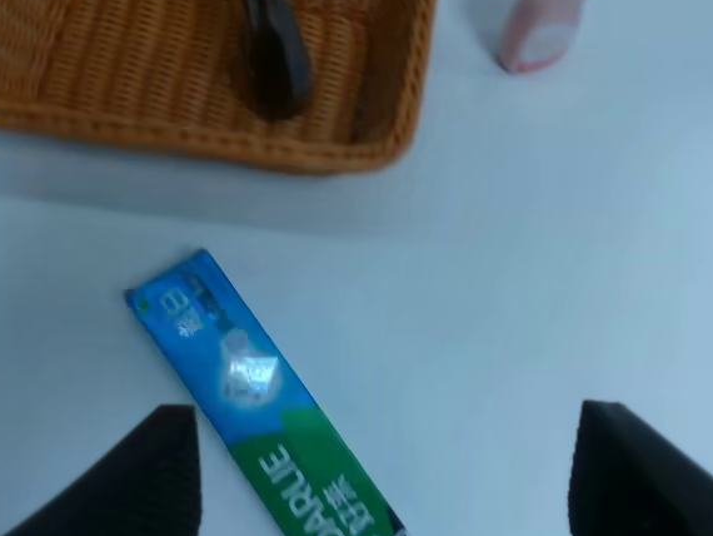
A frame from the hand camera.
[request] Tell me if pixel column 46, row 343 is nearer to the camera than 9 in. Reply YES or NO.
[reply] NO
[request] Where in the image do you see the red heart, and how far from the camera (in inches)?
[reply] I don't see the red heart anywhere in the frame.
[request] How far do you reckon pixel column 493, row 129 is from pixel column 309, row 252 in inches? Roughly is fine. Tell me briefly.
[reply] The distance is about 6 in.
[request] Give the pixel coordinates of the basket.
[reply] column 380, row 144
